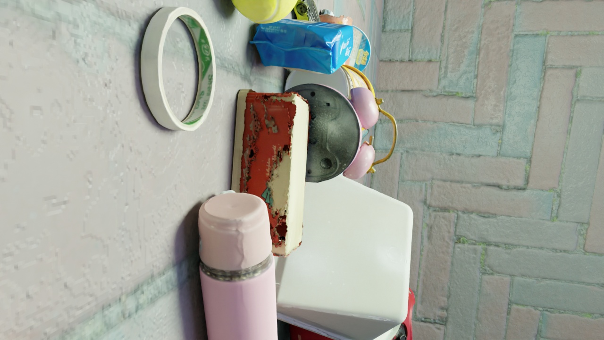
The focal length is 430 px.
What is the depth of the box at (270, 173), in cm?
46.3
